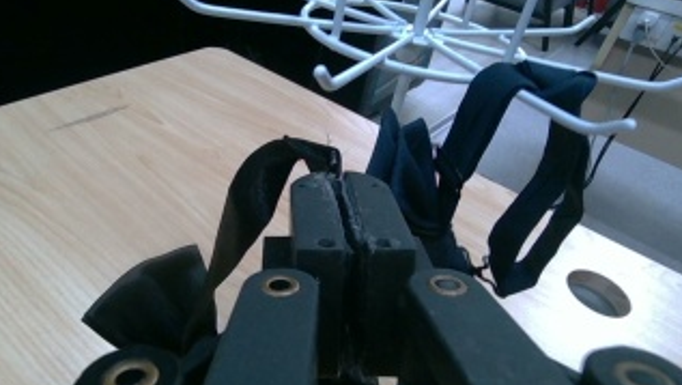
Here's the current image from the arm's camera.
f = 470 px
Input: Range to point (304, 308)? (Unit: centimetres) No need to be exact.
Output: ~7 cm
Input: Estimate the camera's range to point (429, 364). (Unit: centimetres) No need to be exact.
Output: ~7 cm
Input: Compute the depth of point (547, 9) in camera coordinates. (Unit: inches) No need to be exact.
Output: ~110 in
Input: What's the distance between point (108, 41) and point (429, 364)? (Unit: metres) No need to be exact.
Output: ~1.19 m
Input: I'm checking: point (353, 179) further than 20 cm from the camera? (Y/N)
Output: N
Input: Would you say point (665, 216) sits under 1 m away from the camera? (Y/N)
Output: N
